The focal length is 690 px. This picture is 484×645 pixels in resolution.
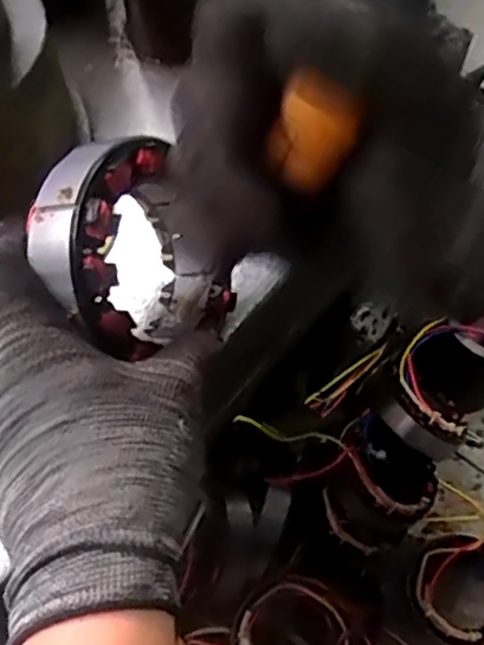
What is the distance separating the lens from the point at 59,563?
9.10 inches

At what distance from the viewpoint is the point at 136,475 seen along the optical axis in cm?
24.8

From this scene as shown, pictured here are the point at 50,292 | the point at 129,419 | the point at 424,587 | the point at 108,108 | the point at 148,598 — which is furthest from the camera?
the point at 424,587

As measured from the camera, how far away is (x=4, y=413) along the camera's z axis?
10.65 inches

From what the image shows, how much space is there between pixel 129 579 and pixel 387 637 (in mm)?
583

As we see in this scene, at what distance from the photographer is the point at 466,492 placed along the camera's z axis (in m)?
0.795

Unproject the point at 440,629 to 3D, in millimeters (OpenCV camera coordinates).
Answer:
(203, 313, 677)

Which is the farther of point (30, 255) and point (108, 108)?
point (108, 108)

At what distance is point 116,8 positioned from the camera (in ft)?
1.699

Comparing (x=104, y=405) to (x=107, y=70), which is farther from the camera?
(x=107, y=70)

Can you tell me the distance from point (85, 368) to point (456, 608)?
612mm

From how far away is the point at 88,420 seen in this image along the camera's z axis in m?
0.259

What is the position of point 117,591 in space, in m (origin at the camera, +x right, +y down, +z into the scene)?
(-0.040, 0.088, 0.222)

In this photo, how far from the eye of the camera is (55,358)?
274mm

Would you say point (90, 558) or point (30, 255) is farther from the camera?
point (30, 255)

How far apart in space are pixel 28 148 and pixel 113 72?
13.0 centimetres

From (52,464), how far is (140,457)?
31 millimetres

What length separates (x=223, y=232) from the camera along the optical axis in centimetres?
23.8

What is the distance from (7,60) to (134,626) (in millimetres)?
297

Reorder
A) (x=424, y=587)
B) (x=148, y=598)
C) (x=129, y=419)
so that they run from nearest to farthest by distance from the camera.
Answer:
(x=148, y=598)
(x=129, y=419)
(x=424, y=587)

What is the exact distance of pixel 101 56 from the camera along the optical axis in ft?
1.629

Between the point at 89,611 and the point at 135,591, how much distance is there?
1.6 centimetres

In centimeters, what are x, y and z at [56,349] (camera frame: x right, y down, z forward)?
(-7.3, 1.1, 27.6)
